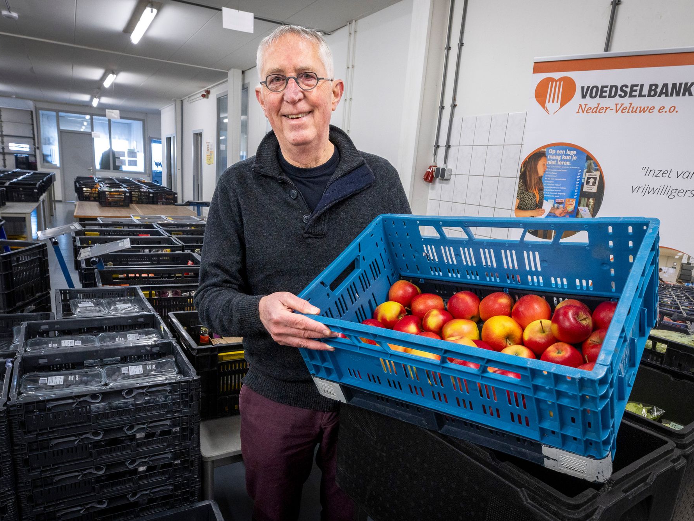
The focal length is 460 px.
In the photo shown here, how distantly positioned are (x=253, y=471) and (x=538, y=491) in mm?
993

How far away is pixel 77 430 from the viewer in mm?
1397

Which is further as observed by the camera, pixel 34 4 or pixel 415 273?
pixel 34 4

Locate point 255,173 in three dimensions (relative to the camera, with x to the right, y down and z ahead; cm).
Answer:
(-26, -25, 131)

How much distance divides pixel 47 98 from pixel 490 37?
1593 centimetres

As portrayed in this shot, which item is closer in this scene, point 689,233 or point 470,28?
point 689,233

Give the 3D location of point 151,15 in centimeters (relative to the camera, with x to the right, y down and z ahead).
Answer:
(-218, -275, 519)

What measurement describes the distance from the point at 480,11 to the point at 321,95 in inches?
113

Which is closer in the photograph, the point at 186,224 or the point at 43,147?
the point at 186,224

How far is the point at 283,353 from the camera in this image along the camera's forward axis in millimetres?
1301

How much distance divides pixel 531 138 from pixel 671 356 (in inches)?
61.3

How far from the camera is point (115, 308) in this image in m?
2.24

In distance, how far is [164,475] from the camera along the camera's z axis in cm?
154

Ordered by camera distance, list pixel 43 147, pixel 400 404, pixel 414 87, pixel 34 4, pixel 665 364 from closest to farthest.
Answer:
1. pixel 400 404
2. pixel 665 364
3. pixel 414 87
4. pixel 34 4
5. pixel 43 147

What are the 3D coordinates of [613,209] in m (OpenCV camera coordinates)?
(1.29, -0.25, 2.16)

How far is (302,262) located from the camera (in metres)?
1.28

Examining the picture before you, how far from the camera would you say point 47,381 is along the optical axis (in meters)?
1.49

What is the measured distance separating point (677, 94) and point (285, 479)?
2179 millimetres

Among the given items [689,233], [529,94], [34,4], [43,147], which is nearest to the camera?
[689,233]

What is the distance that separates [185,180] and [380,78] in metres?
9.83

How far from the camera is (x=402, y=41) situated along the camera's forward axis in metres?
4.37

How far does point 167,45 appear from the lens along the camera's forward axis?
6.97 m

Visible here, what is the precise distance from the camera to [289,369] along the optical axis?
1294 mm
